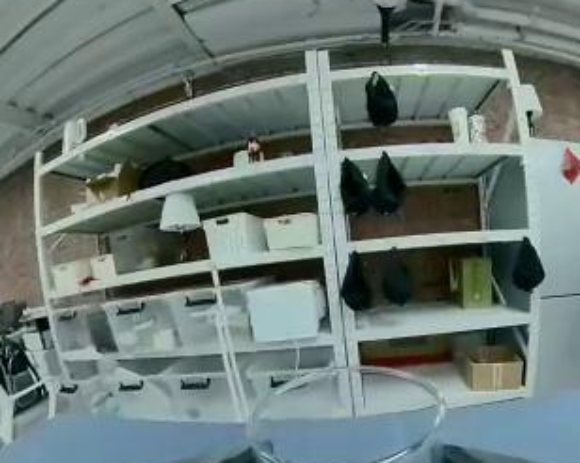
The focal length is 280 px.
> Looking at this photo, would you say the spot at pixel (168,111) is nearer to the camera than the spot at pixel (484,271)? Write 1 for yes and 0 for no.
0
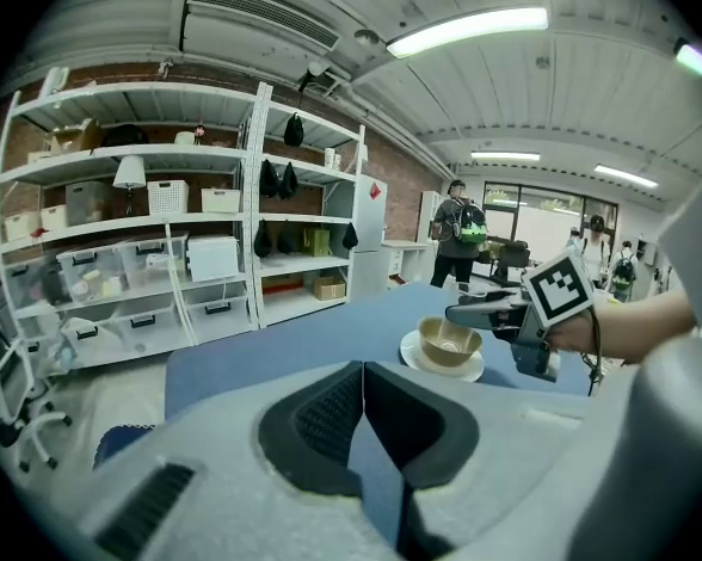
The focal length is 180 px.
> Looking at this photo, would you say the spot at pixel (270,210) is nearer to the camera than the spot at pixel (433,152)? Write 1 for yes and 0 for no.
1
